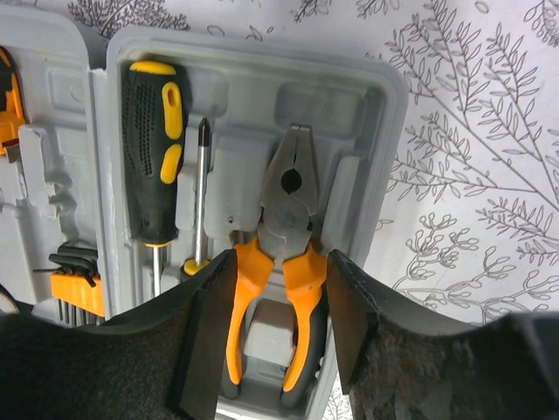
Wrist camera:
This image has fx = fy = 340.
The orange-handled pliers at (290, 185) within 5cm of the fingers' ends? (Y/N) Y
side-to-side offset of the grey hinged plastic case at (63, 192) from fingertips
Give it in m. left by 0.118m
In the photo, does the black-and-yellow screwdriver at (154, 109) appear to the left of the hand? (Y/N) Y
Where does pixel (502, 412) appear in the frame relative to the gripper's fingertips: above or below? below
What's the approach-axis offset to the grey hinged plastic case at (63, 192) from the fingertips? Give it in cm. approx. 4.4cm
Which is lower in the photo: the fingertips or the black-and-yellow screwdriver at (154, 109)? the fingertips
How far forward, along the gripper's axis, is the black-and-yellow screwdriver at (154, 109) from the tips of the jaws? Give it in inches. approx. 1.5in
